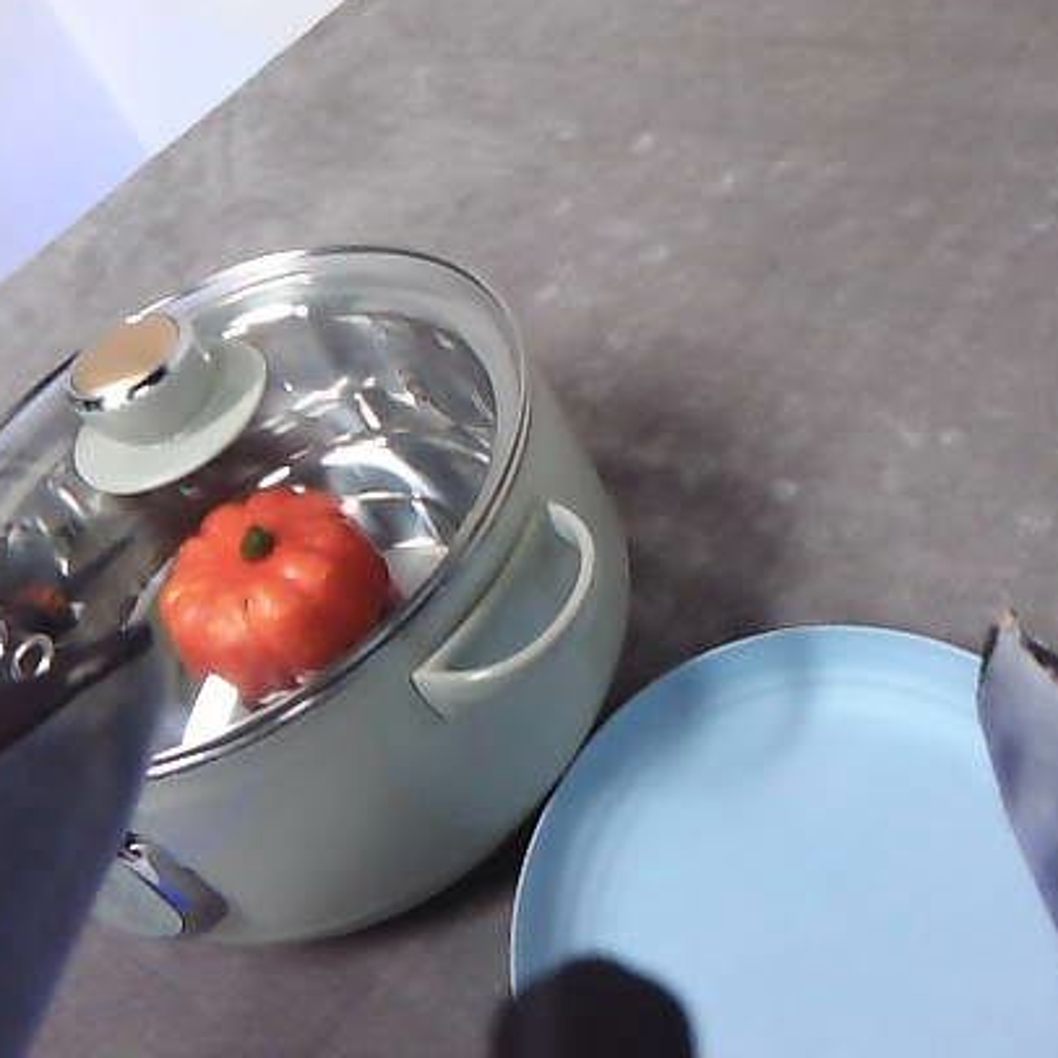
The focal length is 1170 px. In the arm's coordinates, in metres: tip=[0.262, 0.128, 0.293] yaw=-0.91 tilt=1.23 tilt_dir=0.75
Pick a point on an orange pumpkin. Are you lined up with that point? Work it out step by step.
Orange pumpkin: pixel (272, 592)
Going straight down, the gripper lands: below the image
Gap right in the image: about -0.154 m
Gap up in the image: about 0.189 m
Image right, in the arm's axes = (cos(yaw), sin(yaw)) = (cos(-0.91), sin(-0.91)) = (0.614, -0.790)
Image up, in the arm's axes = (-sin(yaw), cos(yaw)) = (0.790, 0.614)
Move = gap right * image right + gap up * image up = -0.154 * (0.614, -0.790) + 0.189 * (0.790, 0.614) = (0.055, 0.238) m
Goal = tip + move = (0.262, 0.128) + (0.055, 0.238) = (0.317, 0.366) m
Length of the move = sqrt(0.055^2 + 0.238^2) = 0.244 m
Lined up (within 0.02 m)? 0.244 >= 0.02, so no
